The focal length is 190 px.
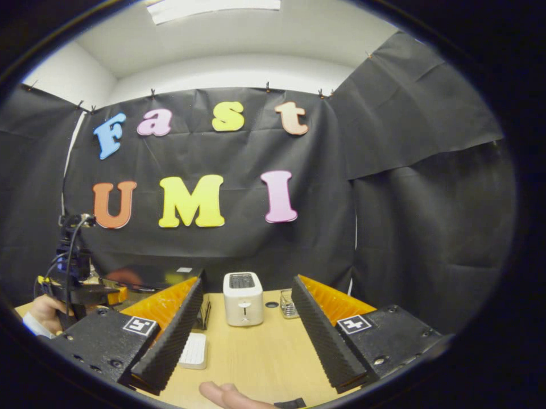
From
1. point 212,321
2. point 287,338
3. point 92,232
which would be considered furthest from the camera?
point 92,232

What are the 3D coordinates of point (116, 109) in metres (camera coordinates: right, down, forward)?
(-0.999, -0.757, 0.714)

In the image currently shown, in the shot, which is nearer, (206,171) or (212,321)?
(212,321)

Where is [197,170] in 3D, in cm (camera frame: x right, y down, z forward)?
(-38.6, -20.4, 88.0)

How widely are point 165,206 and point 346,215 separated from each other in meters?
0.974

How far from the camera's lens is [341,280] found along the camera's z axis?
936 mm

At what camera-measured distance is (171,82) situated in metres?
0.910

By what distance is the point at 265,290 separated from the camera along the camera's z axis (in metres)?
0.852

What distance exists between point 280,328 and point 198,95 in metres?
1.429

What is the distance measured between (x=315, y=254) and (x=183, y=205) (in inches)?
29.58

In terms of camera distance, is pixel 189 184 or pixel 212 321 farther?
pixel 189 184

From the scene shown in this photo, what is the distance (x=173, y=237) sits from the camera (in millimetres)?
802

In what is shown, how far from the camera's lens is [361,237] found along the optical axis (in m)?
0.894

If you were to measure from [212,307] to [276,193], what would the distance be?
2.183 ft

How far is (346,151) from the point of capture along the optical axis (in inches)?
39.88

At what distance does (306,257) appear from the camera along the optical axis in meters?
0.923

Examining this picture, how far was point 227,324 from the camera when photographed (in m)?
0.453

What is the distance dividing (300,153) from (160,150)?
0.787 metres

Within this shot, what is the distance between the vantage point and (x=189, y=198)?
85.3 centimetres

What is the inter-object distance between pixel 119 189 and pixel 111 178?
0.324 ft

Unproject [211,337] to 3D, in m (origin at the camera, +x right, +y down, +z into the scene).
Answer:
(-0.150, 0.425, 0.361)

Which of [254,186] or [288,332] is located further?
[254,186]

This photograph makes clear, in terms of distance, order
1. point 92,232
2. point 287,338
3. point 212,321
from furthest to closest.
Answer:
point 92,232 → point 212,321 → point 287,338
